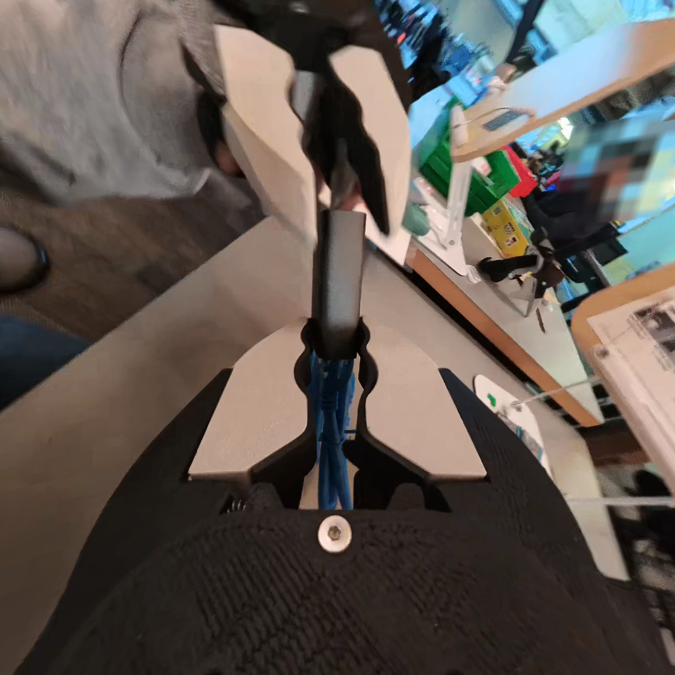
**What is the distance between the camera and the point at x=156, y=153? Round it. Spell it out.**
twenty centimetres

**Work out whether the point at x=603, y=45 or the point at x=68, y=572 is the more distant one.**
the point at x=603, y=45

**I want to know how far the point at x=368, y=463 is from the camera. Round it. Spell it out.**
seven centimetres

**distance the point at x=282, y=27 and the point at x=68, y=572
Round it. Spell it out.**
twenty-eight centimetres

